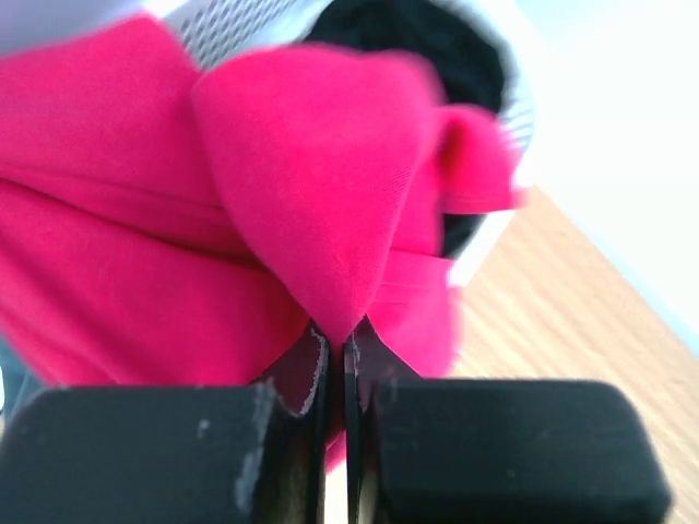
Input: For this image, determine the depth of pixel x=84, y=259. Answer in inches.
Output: 6.1 in
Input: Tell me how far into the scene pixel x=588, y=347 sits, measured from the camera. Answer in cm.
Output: 46.2 cm
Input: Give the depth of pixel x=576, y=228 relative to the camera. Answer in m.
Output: 0.483 m
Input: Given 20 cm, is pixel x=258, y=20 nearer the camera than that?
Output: no
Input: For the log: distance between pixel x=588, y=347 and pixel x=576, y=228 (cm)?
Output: 13.3 cm
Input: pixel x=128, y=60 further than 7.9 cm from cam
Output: yes
